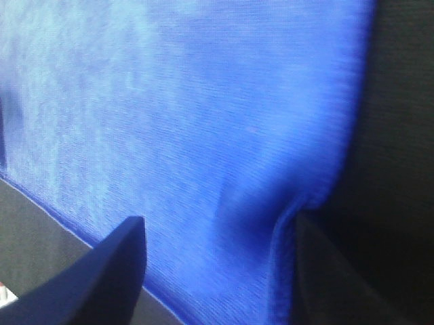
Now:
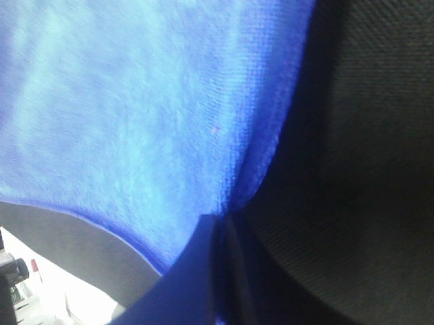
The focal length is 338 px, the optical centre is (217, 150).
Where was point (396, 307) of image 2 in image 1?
out of view
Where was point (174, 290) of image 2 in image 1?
on the gripper
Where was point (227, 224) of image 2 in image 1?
on the gripper
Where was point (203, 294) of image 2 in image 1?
on the gripper
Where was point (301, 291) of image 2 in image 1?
on the gripper
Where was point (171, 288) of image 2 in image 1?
on the gripper
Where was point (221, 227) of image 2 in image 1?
on the gripper
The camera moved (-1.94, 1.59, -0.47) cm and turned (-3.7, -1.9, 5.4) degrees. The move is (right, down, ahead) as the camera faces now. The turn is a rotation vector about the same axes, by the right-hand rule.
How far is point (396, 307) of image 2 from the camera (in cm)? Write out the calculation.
In image 1: out of view, so can't triangulate
Depth by eye ≈ 12.9 cm
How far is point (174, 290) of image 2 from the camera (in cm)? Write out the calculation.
In image 1: it moves with the camera, so can't triangulate
Depth by eye ≈ 7.2 cm
